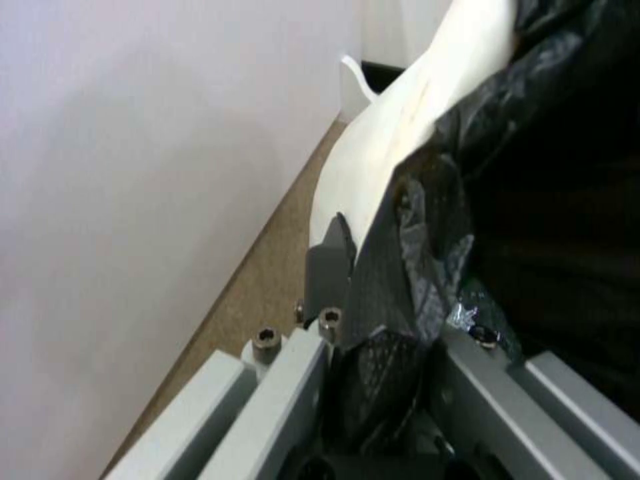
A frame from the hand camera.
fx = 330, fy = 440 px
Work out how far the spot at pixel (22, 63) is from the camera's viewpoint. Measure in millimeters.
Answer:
It's about 224 mm away.
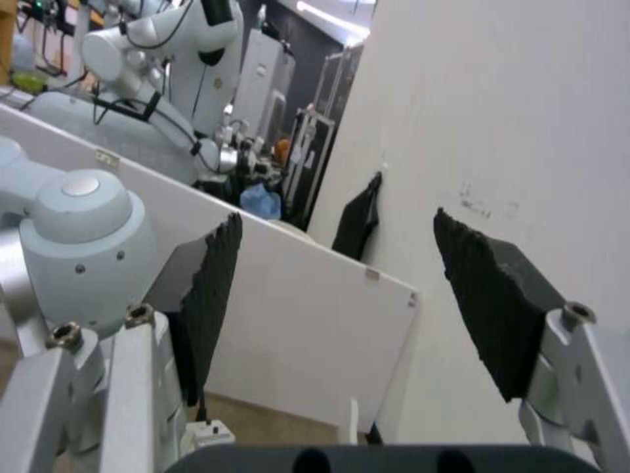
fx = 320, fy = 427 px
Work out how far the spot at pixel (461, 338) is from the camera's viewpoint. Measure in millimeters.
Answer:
It's about 826 mm away.
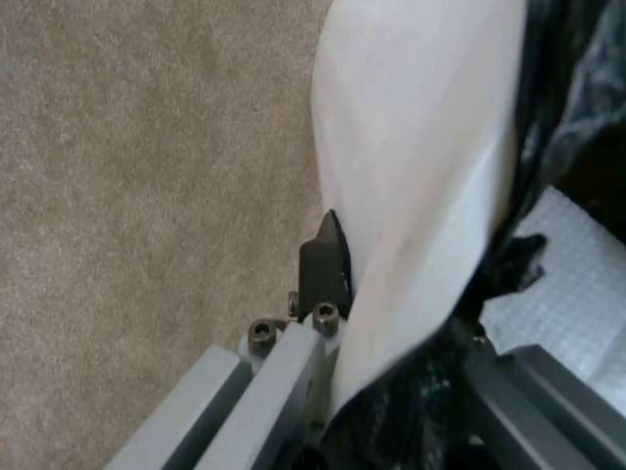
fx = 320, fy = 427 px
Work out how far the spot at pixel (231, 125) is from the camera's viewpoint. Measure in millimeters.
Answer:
It's about 393 mm away.
